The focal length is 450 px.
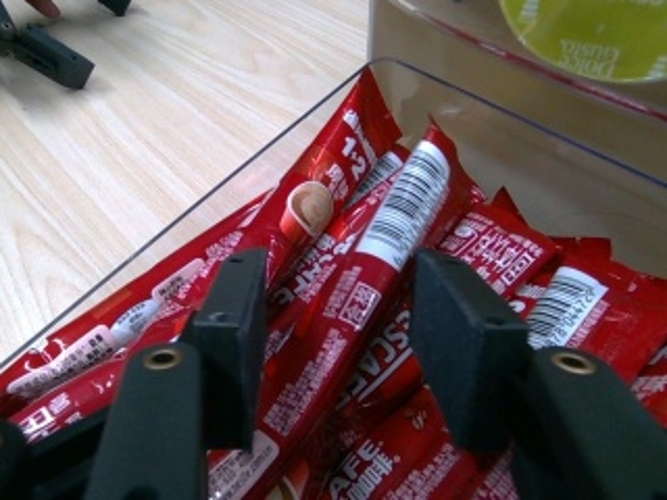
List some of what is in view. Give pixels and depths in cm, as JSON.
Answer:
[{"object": "barcode-printed red sachet", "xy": [376, 259], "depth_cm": 10.4}]

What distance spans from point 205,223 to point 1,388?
12.5 cm

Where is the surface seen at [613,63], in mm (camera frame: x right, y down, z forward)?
(54, -36, 92)

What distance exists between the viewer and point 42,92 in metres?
0.277

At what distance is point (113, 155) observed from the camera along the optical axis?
0.790 feet

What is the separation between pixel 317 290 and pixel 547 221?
2.97 inches

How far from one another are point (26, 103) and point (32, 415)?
265mm

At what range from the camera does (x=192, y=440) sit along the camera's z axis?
0.050 metres

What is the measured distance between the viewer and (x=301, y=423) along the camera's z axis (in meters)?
0.091

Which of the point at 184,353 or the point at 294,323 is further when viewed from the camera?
the point at 294,323

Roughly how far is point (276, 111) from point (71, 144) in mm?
119

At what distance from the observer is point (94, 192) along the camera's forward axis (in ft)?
0.737

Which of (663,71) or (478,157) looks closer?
(663,71)

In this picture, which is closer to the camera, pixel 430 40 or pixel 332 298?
pixel 332 298

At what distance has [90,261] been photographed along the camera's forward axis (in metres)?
0.199

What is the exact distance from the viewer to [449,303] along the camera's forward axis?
7.7 cm

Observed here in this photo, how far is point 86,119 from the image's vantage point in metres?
0.260

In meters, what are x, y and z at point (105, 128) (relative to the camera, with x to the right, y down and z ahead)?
(-0.134, -0.072, 0.255)
